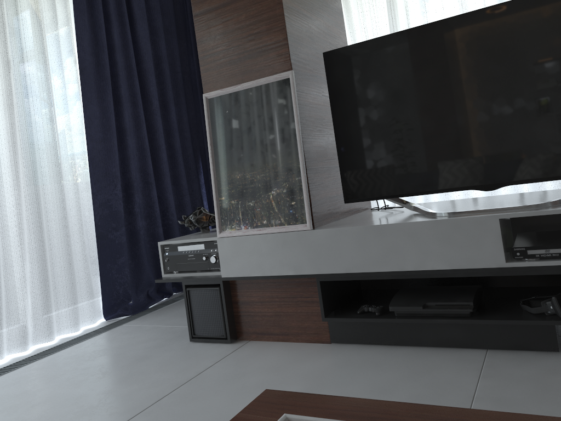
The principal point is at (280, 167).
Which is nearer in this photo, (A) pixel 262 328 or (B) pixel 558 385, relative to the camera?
(B) pixel 558 385

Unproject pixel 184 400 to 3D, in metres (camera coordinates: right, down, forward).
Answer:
(-0.34, 0.83, 1.73)

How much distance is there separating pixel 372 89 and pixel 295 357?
46.7 inches

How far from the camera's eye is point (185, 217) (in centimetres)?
272

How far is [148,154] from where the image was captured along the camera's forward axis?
356cm

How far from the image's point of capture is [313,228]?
2.12m

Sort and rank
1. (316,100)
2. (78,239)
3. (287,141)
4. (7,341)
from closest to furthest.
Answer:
(287,141), (316,100), (7,341), (78,239)

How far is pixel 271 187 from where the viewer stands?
2182 mm

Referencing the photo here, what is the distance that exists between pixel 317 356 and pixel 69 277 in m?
1.69

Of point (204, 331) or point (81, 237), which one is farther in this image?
point (81, 237)

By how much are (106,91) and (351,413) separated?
302 centimetres

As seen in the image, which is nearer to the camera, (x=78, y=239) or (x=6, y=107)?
(x=6, y=107)

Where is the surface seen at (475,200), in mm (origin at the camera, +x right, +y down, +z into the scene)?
(968, 164, 2399)

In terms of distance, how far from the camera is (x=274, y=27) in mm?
2178

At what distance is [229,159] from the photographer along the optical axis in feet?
7.53

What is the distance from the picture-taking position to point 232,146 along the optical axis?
2.29 m

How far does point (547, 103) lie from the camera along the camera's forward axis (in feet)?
5.92

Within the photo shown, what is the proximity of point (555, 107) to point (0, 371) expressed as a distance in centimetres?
274

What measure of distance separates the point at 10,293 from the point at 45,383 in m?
0.73

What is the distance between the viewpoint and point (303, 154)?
211cm

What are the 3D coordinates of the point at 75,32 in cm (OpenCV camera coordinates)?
(-137, -91, 324)

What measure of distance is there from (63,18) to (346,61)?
80.2 inches

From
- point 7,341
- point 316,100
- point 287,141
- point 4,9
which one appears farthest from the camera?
point 4,9
